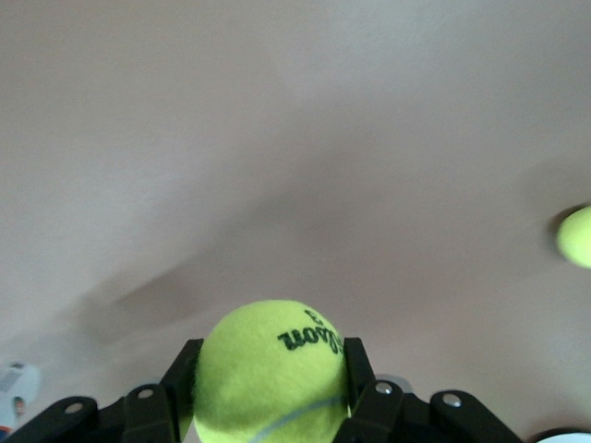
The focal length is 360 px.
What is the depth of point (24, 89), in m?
0.446
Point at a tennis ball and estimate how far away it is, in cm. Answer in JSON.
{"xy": [271, 369], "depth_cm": 12.1}
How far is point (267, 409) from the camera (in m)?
0.115
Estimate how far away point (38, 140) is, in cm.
47.1
